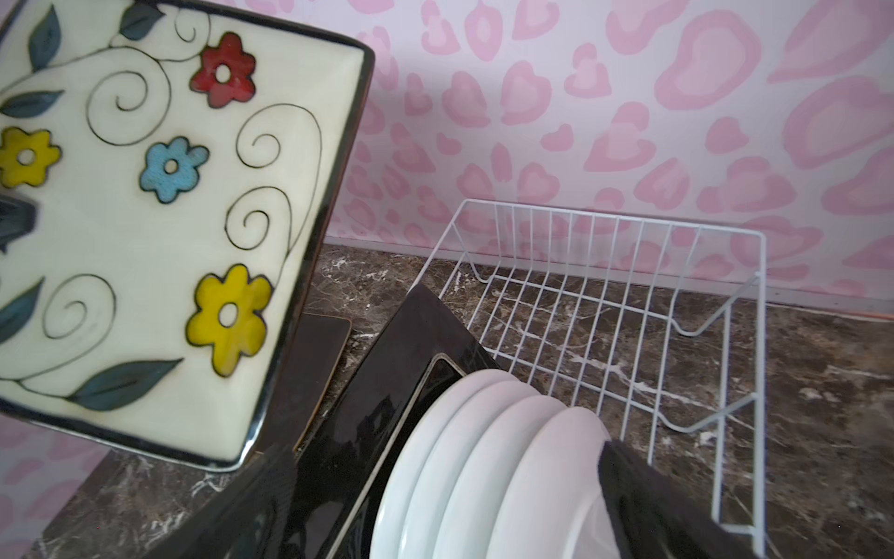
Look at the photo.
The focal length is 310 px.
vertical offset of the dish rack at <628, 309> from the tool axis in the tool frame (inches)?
down 5.1 inches

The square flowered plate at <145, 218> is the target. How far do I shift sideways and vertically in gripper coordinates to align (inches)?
left 6.4 inches; up 1.6 inches

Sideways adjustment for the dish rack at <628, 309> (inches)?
right 9.6 inches

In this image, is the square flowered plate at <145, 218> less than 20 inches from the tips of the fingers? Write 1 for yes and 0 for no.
1

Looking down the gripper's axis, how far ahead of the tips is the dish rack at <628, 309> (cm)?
29.5 centimeters

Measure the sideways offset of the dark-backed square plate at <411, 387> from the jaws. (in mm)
left 24 millimeters

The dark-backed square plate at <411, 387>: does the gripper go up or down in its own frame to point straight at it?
down

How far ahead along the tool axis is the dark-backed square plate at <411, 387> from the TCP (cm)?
10.1 centimeters

